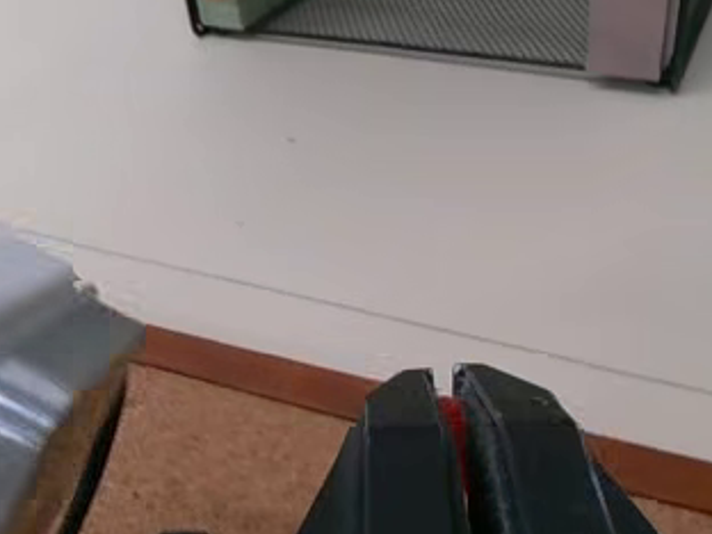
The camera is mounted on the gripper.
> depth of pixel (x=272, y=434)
Approx. 0.282 m
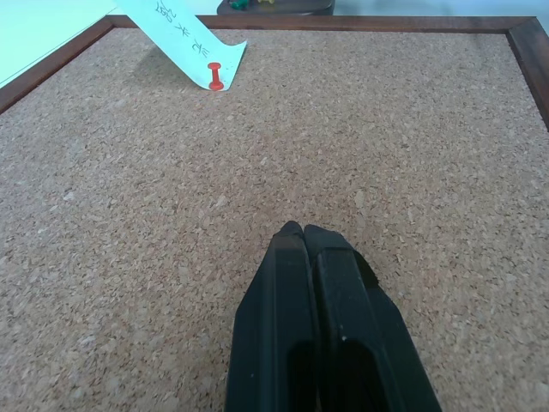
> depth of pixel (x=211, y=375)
Approx. 0.085 m
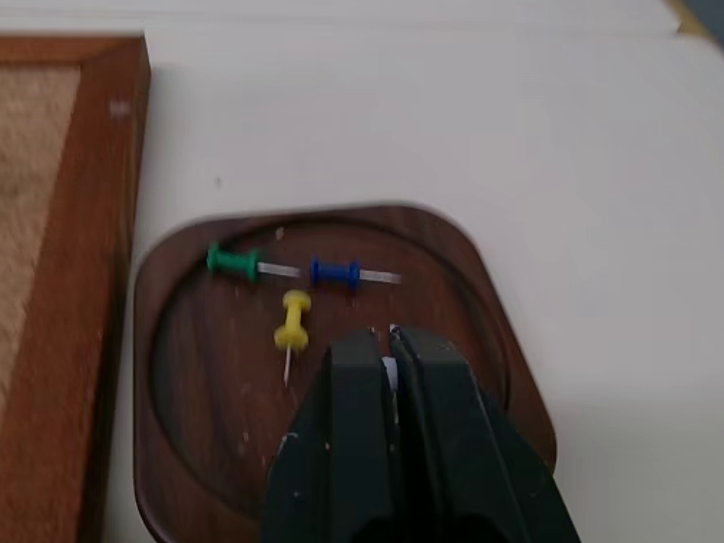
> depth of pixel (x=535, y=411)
Approx. 0.127 m
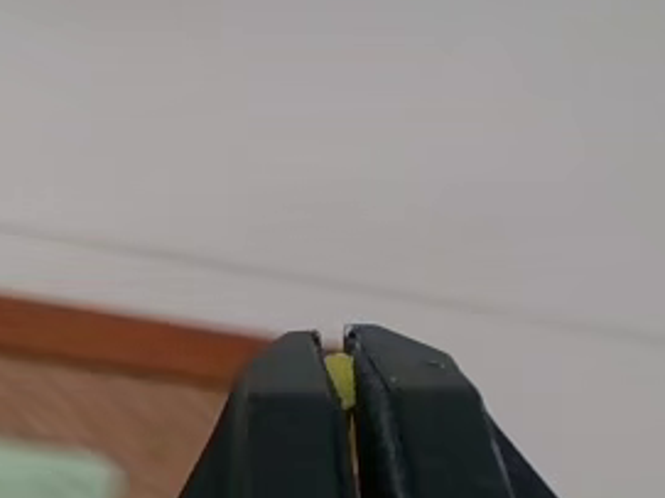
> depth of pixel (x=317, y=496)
Approx. 0.066 m
